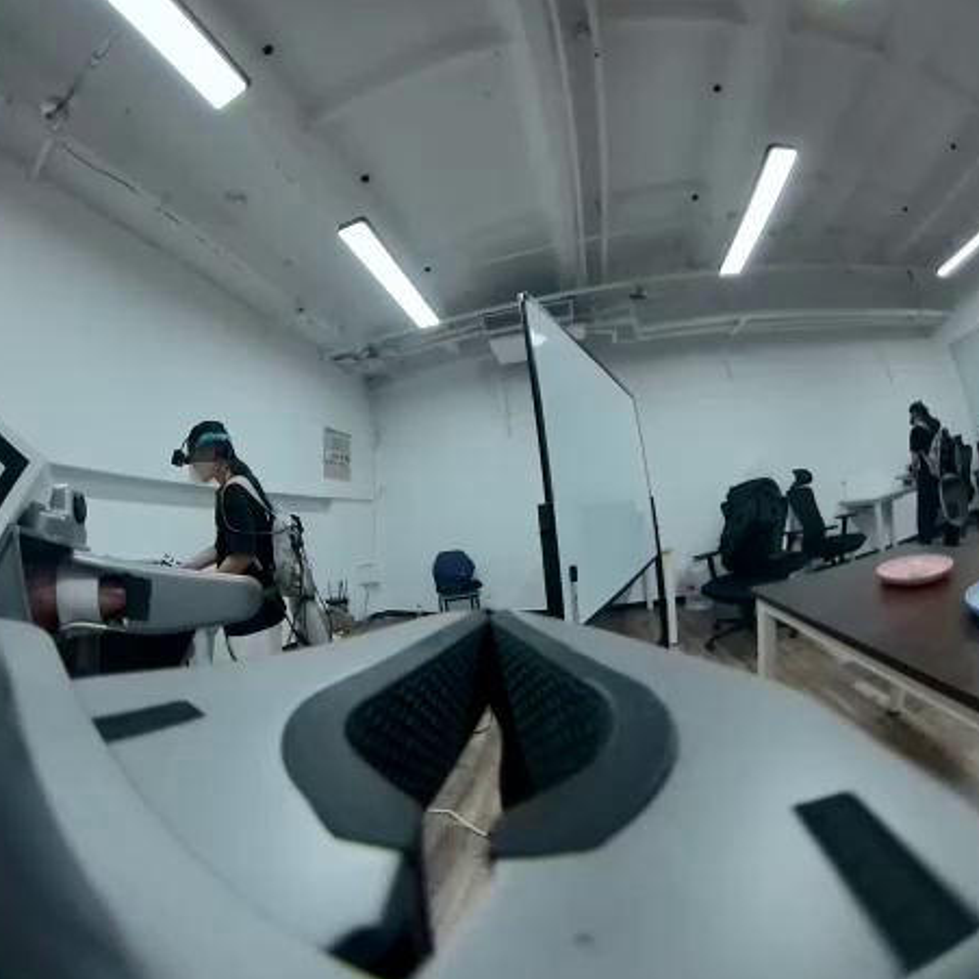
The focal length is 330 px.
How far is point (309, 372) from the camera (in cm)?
323.3
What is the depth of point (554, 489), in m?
0.756
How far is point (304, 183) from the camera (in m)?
1.739
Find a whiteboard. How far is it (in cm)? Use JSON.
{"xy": [591, 467], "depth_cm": 99.6}
